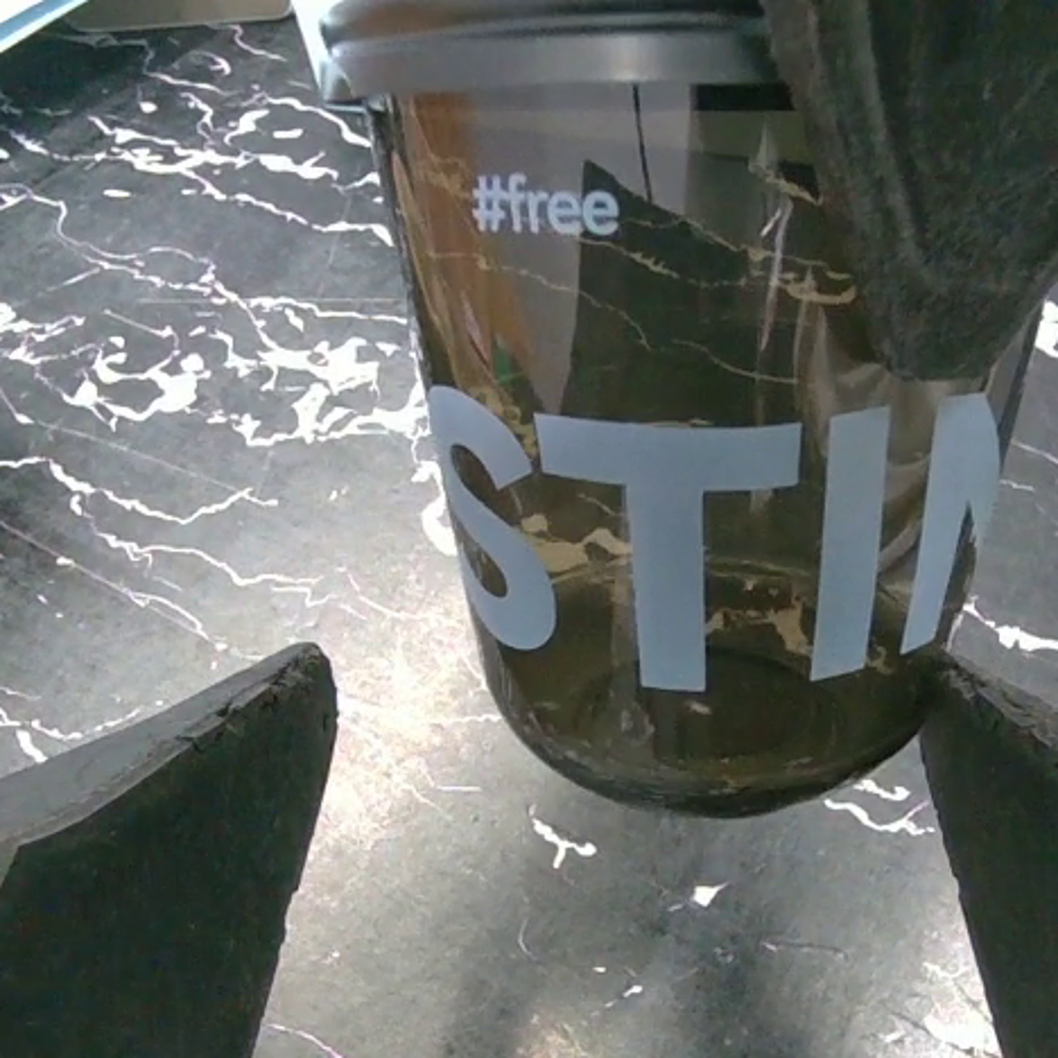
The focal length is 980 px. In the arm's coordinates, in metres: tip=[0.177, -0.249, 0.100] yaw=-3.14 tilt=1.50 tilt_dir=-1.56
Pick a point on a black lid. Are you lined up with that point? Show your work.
Black lid: at (410, 46)
Going straight down, the gripper lands at: (627, 668)
Gap right in the image ≈ -0.016 m
Gap up in the image ≈ 0.011 m
Image right, in the arm's axes = (cos(yaw), sin(yaw)) = (cos(-3.14), sin(-3.14)) = (-1.000, -0.002)
Image up, in the arm's axes = (-sin(yaw), cos(yaw)) = (0.002, -1.000)
Move = gap right * image right + gap up * image up = -0.016 * (-1.000, -0.002) + 0.011 * (0.002, -1.000) = (0.016, -0.011) m
Goal = tip + move = (0.177, -0.249) + (0.016, -0.011) = (0.193, -0.260) m
Length of the move = sqrt(0.016^2 + (-0.011)^2) = 0.019 m
Lined up (within 0.02 m)? 0.019 < 0.02, so yes
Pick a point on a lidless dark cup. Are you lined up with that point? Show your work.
Lidless dark cup: at (722, 487)
Going straight down, the gripper lands at: (627, 668)
Gap right in the image ≈ 0.011 m
Gap up in the image ≈ -0.013 m, after correcting for the viewing angle (in raw pixels, the point is above the landing spot)
Image right, in the arm's axes = (cos(yaw), sin(yaw)) = (cos(-3.14), sin(-3.14)) = (-1.000, -0.002)
Image up, in the arm's axes = (-sin(yaw), cos(yaw)) = (0.002, -1.000)
Move = gap right * image right + gap up * image up = 0.011 * (-1.000, -0.002) + (-0.013) * (0.002, -1.000) = (-0.011, 0.013) m
Goal = tip + move = (0.177, -0.249) + (-0.011, 0.013) = (0.166, -0.236) m
Length of the move = sqrt((-0.011)^2 + 0.013^2) = 0.017 m
Lined up (within 0.02 m)? 0.017 < 0.02, so yes
